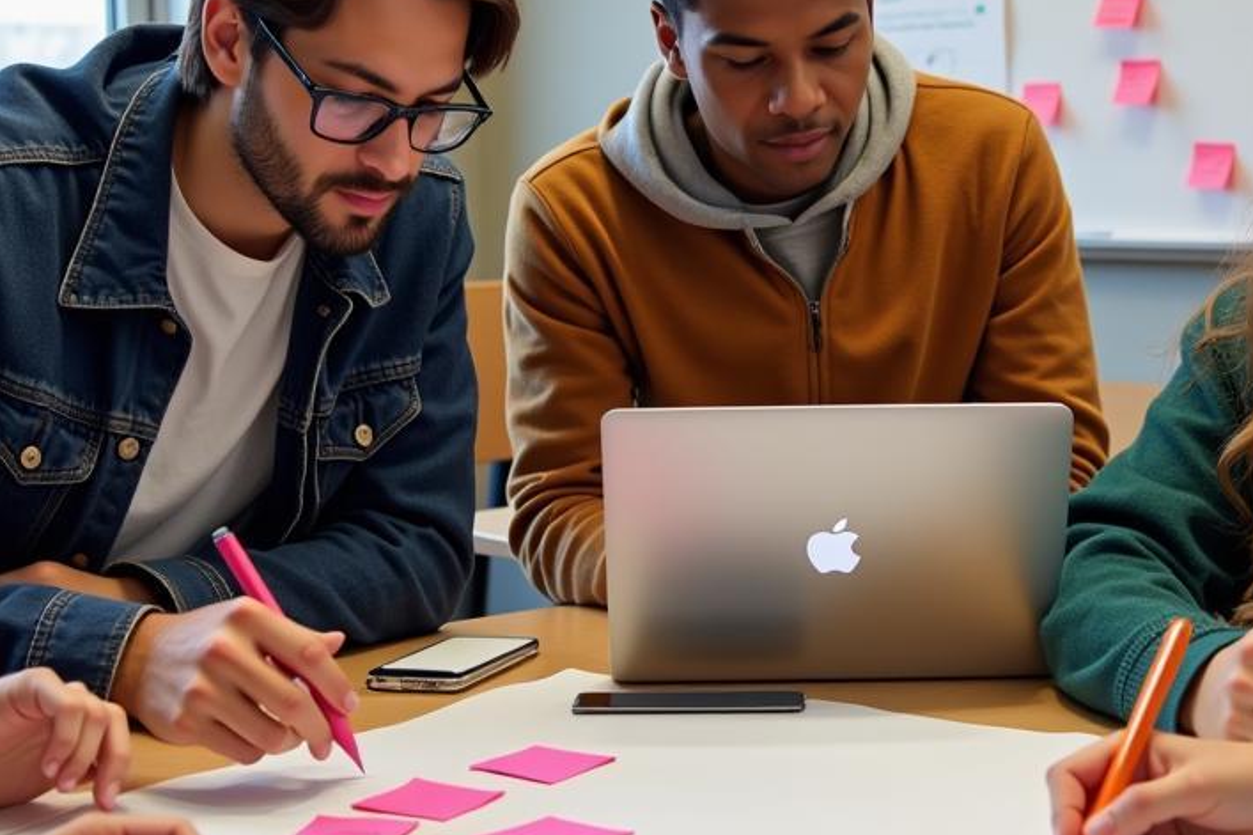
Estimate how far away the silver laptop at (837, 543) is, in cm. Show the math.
Edge pixels: (603, 543), (1065, 537)
Real size ≈ 33.5 cm
Apparent size = √((1065 − 603)² + (543 − 537)²) = 462 px
Focal length ≈ 2050 px
Distance from the camera = focal length × real size / apparent size = 2050 × 33.5 / 462 = 148.6 cm
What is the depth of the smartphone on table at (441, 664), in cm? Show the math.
Edge pixels: (366, 683), (538, 644)
Real size ≈ 13.4 cm
Apparent size = √((538 − 366)² + (683 − 644)²) = 176 px
Distance from the camera = focal length × real size / apparent size = 2050 × 13.4 / 176 = 156.1 cm
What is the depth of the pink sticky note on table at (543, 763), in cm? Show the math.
Edge pixels: (471, 767), (614, 759)
Real size ≈ 9.0 cm
Apparent size = √((614 − 471)² + (767 − 759)²) = 143 px
Distance from the camera = focal length × real size / apparent size = 2050 × 9.0 / 143 = 129.0 cm
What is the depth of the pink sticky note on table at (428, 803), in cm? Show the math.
Edge pixels: (355, 809), (501, 795)
Real size ≈ 8.7 cm
Apparent size = √((501 − 355)² + (809 − 795)²) = 147 px
Distance from the camera = focal length × real size / apparent size = 2050 × 8.7 / 147 = 121.3 cm
